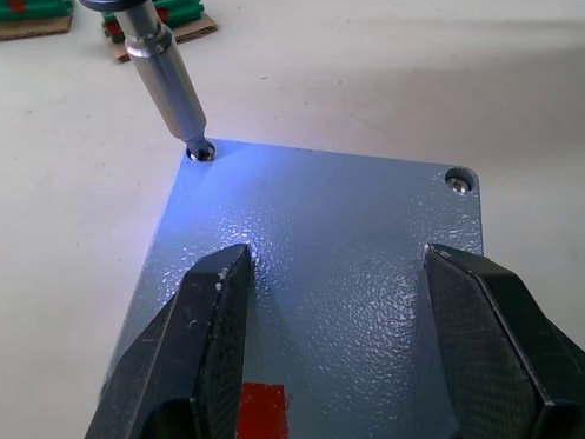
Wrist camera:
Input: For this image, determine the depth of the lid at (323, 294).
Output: Around 97 millimeters.
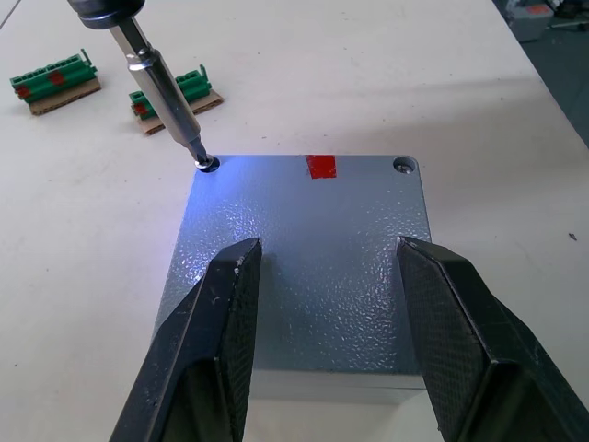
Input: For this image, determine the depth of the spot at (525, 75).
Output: Around 236 millimeters.
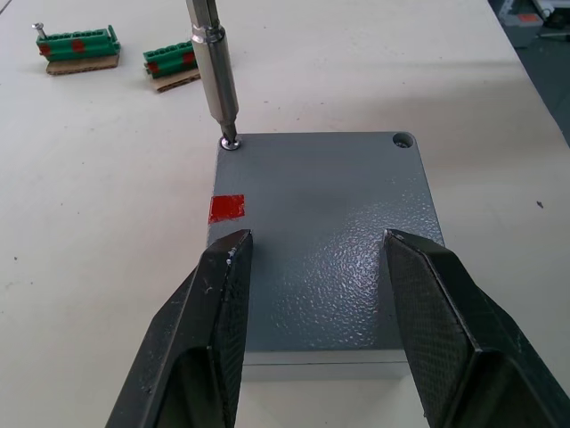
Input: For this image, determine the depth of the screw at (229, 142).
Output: Around 119 millimeters.
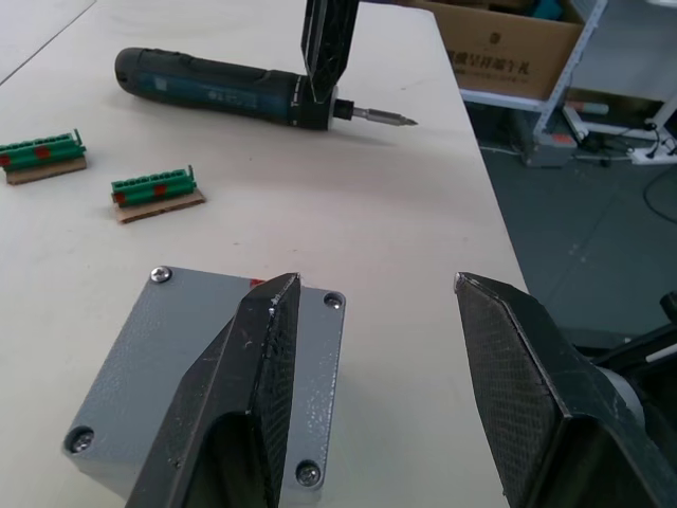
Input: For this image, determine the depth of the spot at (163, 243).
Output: Around 240 millimeters.
